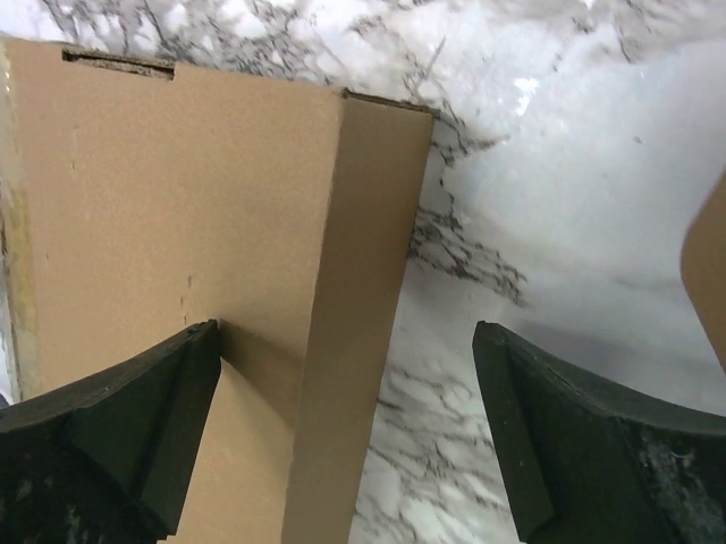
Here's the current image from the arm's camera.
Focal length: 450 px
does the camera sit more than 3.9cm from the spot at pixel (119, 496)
yes
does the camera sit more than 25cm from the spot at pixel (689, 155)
no
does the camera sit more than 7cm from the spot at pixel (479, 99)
yes
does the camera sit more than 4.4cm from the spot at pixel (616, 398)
yes
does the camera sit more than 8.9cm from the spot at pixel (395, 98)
yes
